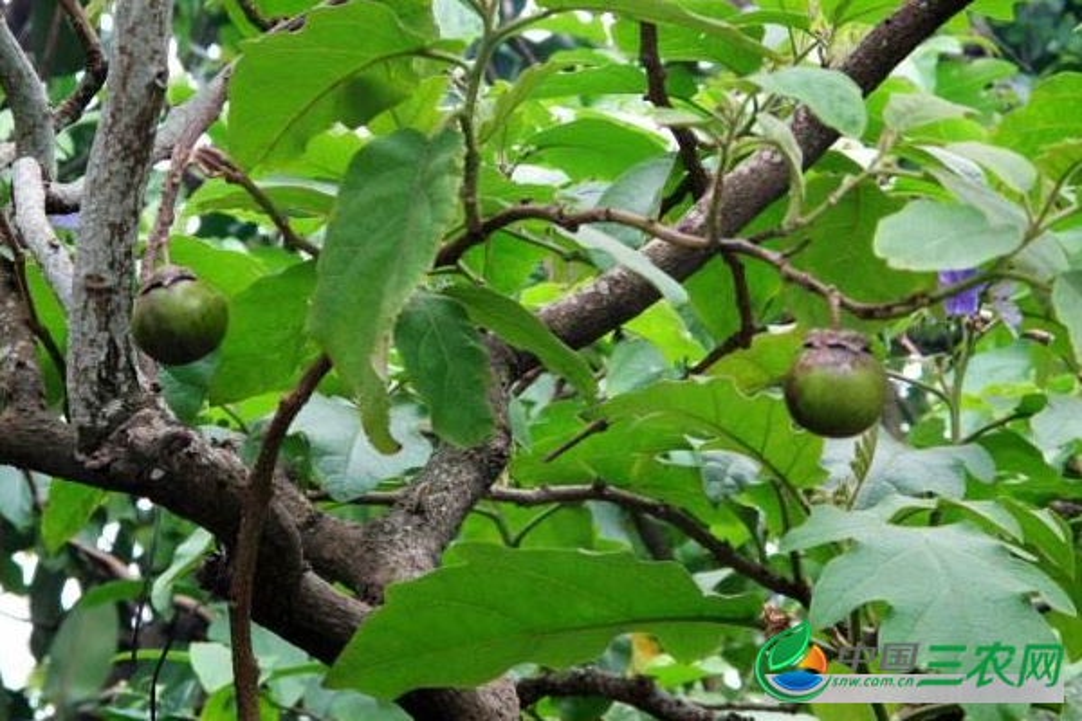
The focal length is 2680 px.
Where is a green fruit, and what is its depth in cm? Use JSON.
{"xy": [835, 384], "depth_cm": 107.1}
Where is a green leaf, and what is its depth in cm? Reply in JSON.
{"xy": [525, 617], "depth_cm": 123.2}
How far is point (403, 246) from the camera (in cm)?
105.9
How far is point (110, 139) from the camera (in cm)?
111.2
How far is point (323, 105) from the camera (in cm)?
115.2
